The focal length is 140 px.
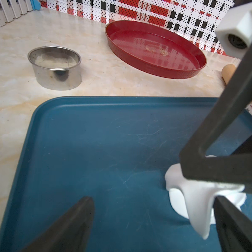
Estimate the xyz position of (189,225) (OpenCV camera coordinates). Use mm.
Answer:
(64, 93, 133)

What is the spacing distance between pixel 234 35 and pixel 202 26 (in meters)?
0.591

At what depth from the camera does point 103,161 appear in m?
0.170

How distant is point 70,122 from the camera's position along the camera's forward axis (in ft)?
0.666

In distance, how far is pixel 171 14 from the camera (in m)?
0.519

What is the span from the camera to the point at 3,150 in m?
0.174

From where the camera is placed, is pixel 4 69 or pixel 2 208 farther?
pixel 4 69

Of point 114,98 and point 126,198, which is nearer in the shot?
point 126,198

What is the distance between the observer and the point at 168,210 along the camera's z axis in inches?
5.55

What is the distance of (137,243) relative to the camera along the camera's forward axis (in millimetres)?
123

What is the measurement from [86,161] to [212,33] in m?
0.691

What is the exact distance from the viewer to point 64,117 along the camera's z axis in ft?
0.679

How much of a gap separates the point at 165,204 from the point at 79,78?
22.4 cm

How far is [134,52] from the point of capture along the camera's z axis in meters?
0.380

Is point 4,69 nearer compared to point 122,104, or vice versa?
point 122,104

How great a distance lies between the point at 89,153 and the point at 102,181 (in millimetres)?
36

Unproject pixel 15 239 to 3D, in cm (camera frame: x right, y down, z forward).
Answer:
(-8.0, 7.9, 12.3)
